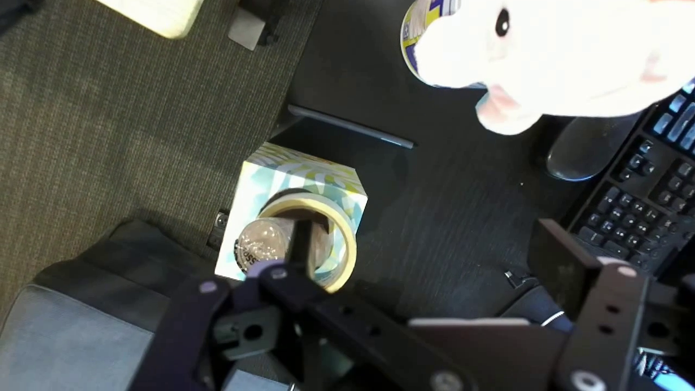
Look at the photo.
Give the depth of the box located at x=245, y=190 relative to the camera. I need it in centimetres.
34.3 centimetres
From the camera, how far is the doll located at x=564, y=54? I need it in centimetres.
17.9 centimetres
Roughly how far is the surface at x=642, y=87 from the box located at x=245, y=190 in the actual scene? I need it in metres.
0.279 metres
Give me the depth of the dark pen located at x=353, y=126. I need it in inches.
18.2 inches
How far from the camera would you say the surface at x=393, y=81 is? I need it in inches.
18.0 inches
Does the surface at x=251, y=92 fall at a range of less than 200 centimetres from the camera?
yes
